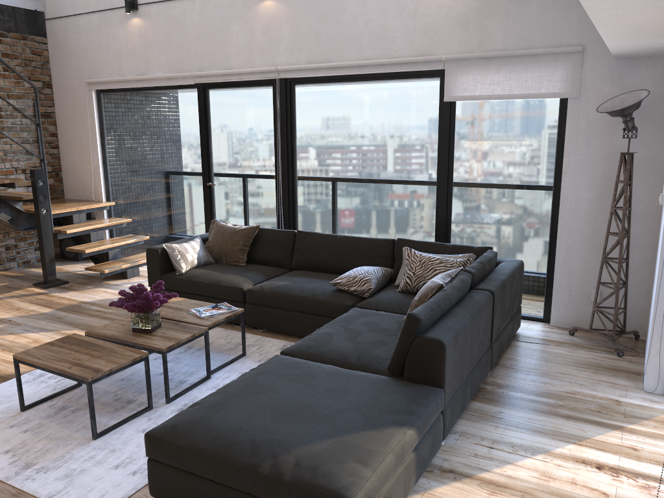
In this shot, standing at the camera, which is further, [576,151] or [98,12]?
[98,12]

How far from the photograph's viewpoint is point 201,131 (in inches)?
239

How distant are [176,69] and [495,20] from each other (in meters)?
3.30

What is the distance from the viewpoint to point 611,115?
388cm

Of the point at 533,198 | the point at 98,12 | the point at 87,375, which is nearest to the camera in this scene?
the point at 87,375

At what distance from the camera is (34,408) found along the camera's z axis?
3360 millimetres

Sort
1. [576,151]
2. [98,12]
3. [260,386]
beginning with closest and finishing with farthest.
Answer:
[260,386] → [576,151] → [98,12]

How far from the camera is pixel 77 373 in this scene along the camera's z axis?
299 centimetres

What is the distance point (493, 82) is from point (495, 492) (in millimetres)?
3163

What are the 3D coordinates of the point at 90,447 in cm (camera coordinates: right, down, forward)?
(-123, 97, 294)

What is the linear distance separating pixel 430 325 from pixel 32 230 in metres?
5.76

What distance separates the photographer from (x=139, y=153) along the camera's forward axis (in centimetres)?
661

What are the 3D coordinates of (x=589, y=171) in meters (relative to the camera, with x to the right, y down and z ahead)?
(1.93, -0.65, 4.32)

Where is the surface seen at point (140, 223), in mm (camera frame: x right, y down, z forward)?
(-2272, -409, 6819)

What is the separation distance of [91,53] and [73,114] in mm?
788

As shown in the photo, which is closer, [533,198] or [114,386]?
[114,386]

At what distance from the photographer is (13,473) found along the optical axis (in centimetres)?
272

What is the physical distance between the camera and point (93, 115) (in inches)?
266

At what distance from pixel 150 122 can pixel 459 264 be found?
13.2 ft

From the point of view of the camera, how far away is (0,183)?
19.3 feet

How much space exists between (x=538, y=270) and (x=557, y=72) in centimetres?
154

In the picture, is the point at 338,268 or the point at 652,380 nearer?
the point at 652,380

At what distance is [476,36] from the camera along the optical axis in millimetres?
4519
